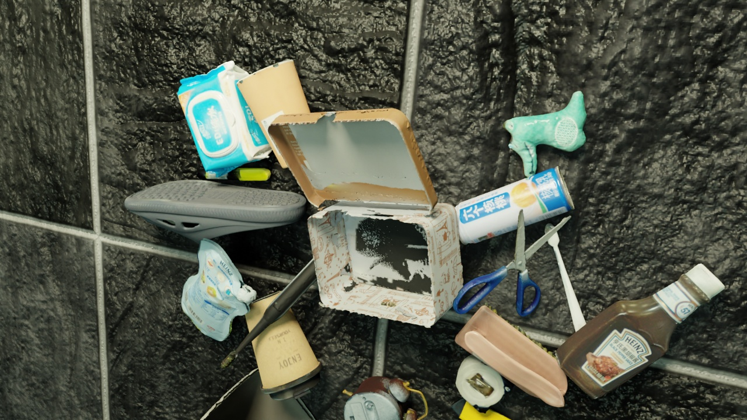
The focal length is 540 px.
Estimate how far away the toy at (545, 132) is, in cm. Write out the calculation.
Endpoints: (508, 146), (586, 114)
Physical span ≈ 9.7 cm
Span in pixels = √((586 − 508)² + (146 − 114)²) = 84 px
Depth = focal length × physical span ÷ span in pixels = 540 × 9.7 ÷ 84 = 62.4 cm
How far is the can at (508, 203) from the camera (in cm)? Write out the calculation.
Endpoints: (458, 224), (567, 187)
Physical span ≈ 13.7 cm
Span in pixels = √((567 − 458)² + (224 − 187)²) = 115 px
Depth = focal length × physical span ÷ span in pixels = 540 × 13.7 ÷ 115 = 64.3 cm
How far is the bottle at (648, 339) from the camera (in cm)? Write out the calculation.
Endpoints: (568, 377), (713, 274)
Physical span ≈ 20.6 cm
Span in pixels = √((713 − 568)² + (377 − 274)²) = 178 px
Depth = focal length × physical span ÷ span in pixels = 540 × 20.6 ÷ 178 = 62.5 cm
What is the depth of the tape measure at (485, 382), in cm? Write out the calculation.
Endpoints: (461, 363), (502, 398)
Physical span ≈ 7.2 cm
Span in pixels = √((502 − 461)² + (398 − 363)²) = 54 px
Depth = focal length × physical span ÷ span in pixels = 540 × 7.2 ÷ 54 = 72.0 cm
